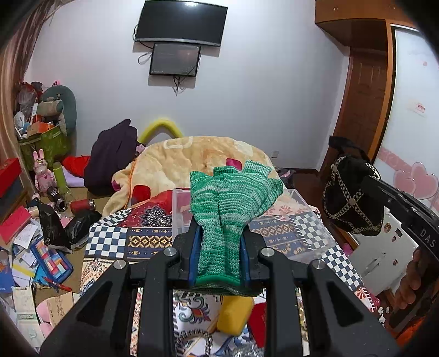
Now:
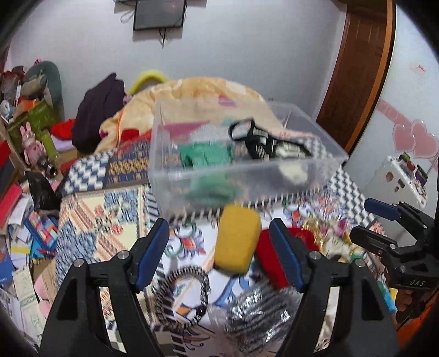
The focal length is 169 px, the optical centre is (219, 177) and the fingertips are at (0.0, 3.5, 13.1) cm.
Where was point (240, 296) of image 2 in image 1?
[234, 350]
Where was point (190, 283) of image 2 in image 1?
[198, 340]
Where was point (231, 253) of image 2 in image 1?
[229, 324]
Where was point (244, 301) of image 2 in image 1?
[236, 354]
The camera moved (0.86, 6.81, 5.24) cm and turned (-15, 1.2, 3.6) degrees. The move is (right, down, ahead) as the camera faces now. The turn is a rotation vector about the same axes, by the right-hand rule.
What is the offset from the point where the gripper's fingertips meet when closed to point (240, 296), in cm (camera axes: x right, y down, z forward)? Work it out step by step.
Same point in image 1: (234, 350)
Lens distortion: too large to triangulate
Depth by eye ≈ 11.8 cm
Right of the camera ≈ 1.8 cm
Down from the camera ≈ 10.2 cm
From the fingertips = (right, down, depth) - fingertips = (1.8, 10.2, 11.8) - (0.0, 3.5, 13.1) = (1.8, 6.7, -1.3) cm
Is that point where the fingertips would close? no
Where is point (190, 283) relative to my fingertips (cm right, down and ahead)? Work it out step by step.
Same point in image 1: (198, 340)
Lens distortion: large, but it has little effect on this depth
With the camera's turn undone = (198, 340) rotated by (15, -1.2, -3.6) degrees = (206, 272)
Shift in x = 206 - 190 = 16 px
Pixels from centre = 206 - 219 = -13 px
Depth = (focal length × move right - pixels from centre × move ahead) / shift = (169 × 0.86 - (-13) × 5.24) / 16 = (145.34 - (-68.12)) / 16 = 213.46 / 16 = 13.3 cm
Right of the camera ≈ -2.7 cm
Down from the camera ≈ 9.9 cm
From the fingertips = (right, down, depth) - fingertips = (-2.7, 9.9, 13.3) - (0.0, 3.5, 13.1) = (-2.7, 6.4, 0.2) cm
Is that point where the fingertips would close? no
